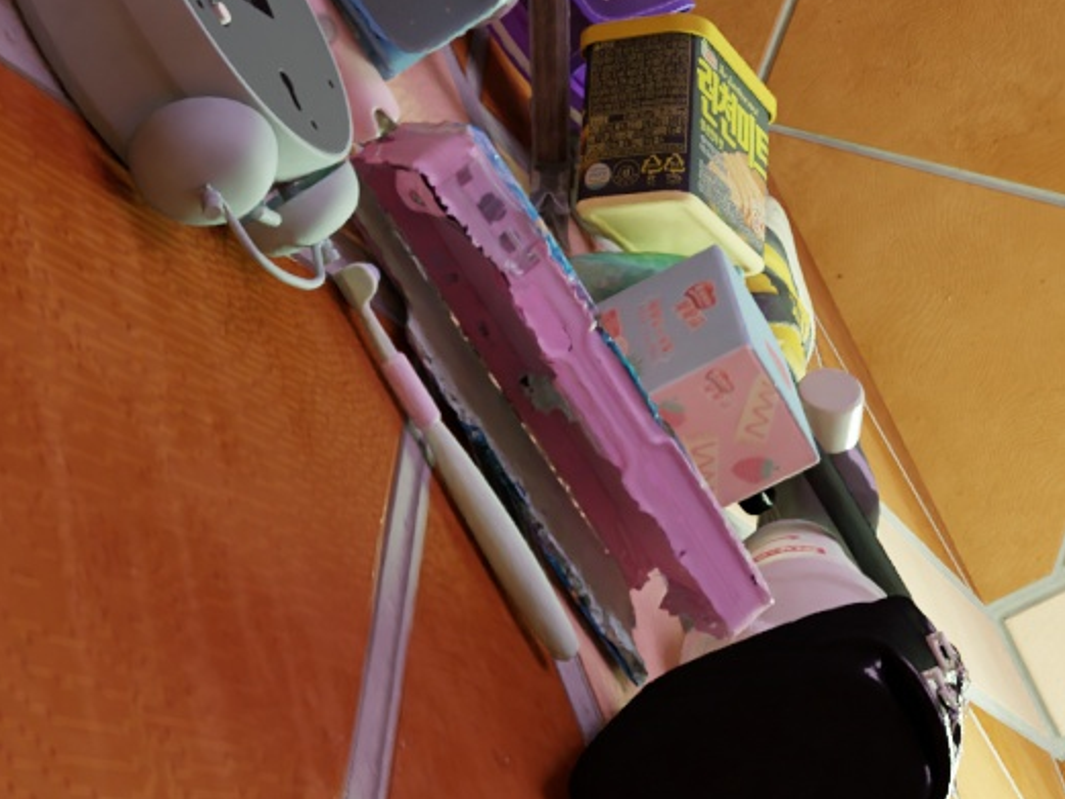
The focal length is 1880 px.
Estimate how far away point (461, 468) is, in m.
0.63
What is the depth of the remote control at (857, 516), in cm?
96.4
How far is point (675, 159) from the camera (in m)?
0.96
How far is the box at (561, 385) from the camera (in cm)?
71.5
